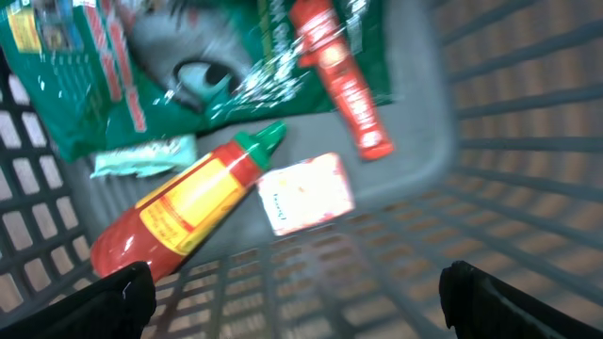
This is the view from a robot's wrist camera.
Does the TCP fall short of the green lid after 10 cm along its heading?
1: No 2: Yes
2: Yes

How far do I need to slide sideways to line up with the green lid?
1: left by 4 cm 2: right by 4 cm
1: left by 4 cm

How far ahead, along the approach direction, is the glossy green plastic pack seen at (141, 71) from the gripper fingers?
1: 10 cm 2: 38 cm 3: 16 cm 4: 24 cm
3: 16 cm

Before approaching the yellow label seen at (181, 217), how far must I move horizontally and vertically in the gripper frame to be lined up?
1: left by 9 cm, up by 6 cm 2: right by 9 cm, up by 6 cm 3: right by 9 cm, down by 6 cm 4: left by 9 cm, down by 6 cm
4: left by 9 cm, down by 6 cm

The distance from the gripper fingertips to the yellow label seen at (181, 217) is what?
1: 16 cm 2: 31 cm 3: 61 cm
1: 16 cm

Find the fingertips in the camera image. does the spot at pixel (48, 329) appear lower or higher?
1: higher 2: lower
2: lower

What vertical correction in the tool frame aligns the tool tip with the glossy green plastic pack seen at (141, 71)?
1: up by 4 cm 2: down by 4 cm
1: up by 4 cm

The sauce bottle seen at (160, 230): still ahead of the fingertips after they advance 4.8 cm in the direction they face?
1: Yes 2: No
1: Yes

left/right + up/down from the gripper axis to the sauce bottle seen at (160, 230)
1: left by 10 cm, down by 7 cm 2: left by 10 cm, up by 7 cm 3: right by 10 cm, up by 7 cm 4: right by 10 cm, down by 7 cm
1: left by 10 cm, down by 7 cm

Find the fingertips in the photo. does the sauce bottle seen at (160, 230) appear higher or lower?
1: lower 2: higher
2: higher

